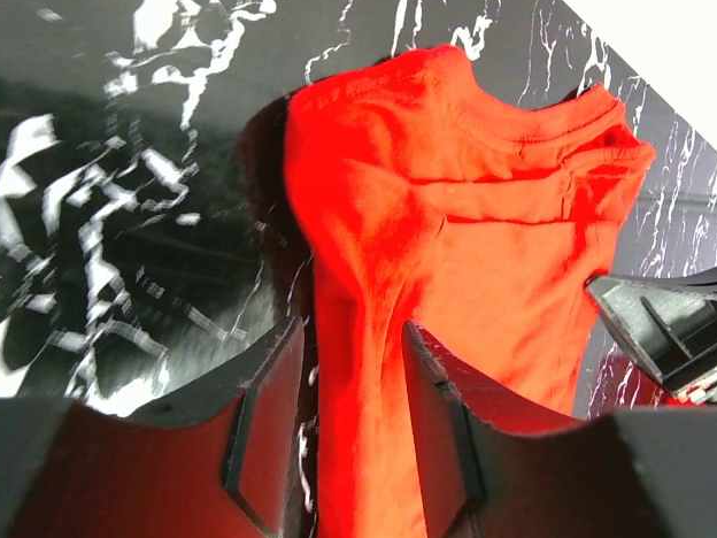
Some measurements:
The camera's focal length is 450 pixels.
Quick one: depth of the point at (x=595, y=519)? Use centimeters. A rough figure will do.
4 centimeters
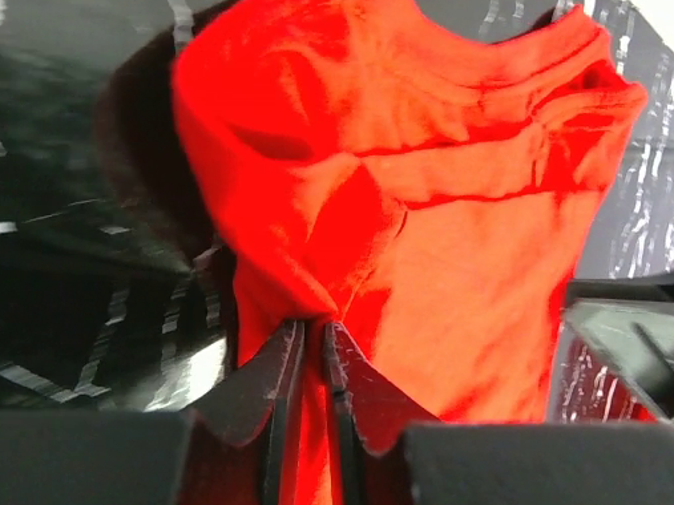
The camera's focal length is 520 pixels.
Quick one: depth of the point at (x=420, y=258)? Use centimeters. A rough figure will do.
20 centimeters
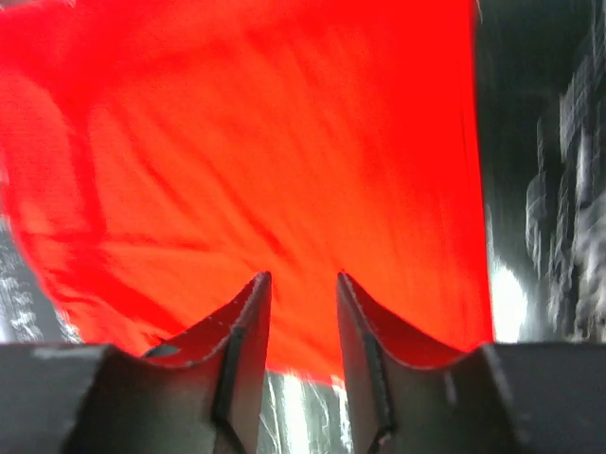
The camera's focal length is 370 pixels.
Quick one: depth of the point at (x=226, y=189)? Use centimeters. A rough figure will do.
31 centimeters
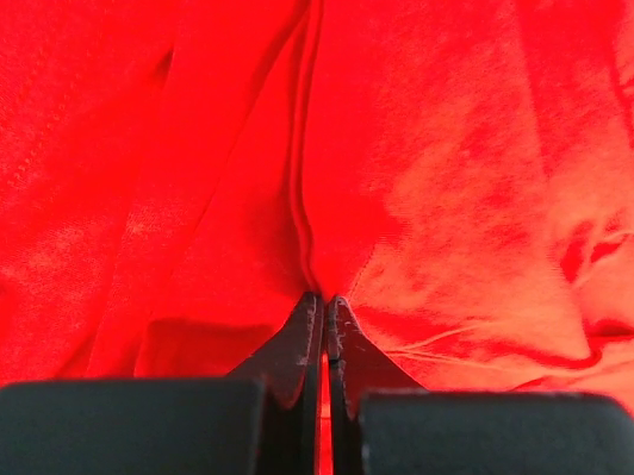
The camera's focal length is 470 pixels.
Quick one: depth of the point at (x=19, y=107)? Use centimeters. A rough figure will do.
11 centimeters
